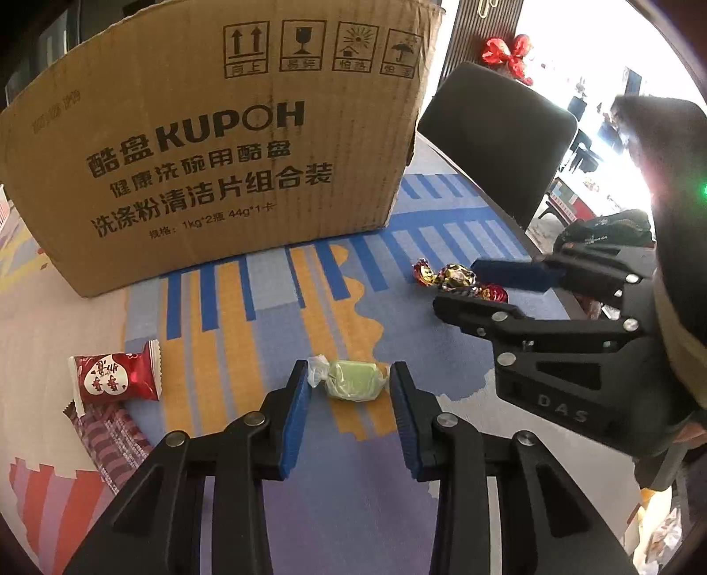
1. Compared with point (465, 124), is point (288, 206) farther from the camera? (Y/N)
N
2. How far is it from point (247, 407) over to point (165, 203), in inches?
4.3
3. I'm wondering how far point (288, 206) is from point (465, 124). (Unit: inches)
24.6
